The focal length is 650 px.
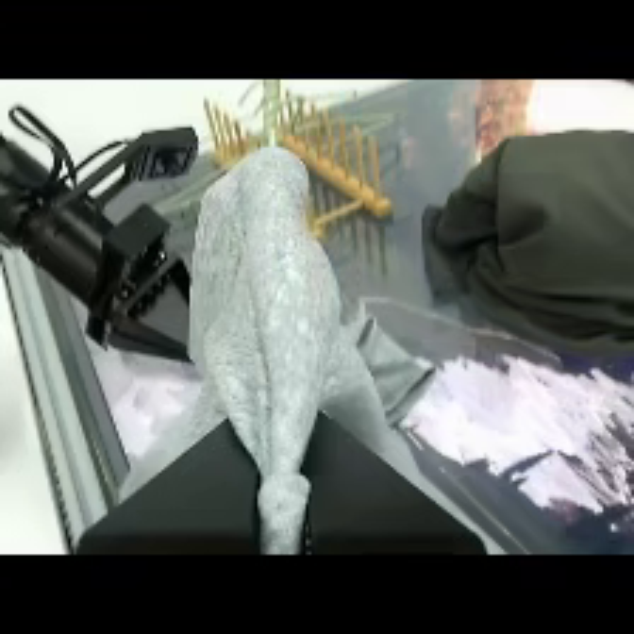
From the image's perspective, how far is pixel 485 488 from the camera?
0.566 meters

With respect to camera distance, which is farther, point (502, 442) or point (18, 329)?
point (18, 329)

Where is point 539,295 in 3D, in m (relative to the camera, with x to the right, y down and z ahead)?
(0.284, -0.059, 0.698)

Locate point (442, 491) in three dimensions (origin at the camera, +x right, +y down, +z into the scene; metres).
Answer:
(0.147, 0.124, 0.569)

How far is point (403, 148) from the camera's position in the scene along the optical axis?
1.093 metres

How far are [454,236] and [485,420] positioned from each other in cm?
28.4

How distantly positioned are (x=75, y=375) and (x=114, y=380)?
0.055 m

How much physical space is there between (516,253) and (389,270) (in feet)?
0.582

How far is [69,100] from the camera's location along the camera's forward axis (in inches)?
49.46

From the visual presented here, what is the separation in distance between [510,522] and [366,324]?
0.783 feet

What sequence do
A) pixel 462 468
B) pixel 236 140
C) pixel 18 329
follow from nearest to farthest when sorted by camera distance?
pixel 462 468, pixel 18 329, pixel 236 140

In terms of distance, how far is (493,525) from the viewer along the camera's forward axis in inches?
21.11

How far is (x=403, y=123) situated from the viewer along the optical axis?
116.9 centimetres

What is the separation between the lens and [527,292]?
708 mm

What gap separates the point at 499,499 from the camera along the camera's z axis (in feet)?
1.819

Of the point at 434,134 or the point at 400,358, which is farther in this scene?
the point at 434,134

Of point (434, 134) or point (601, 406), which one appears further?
point (434, 134)

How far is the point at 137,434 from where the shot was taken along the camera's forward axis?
67.2cm

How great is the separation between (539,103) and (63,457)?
0.979 metres

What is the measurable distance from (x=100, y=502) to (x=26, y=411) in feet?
0.569

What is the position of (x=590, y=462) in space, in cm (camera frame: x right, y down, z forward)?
(27.6, 9.9, 57.0)

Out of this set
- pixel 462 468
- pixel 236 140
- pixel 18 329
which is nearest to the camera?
pixel 462 468

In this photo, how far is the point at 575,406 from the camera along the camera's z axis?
620 mm
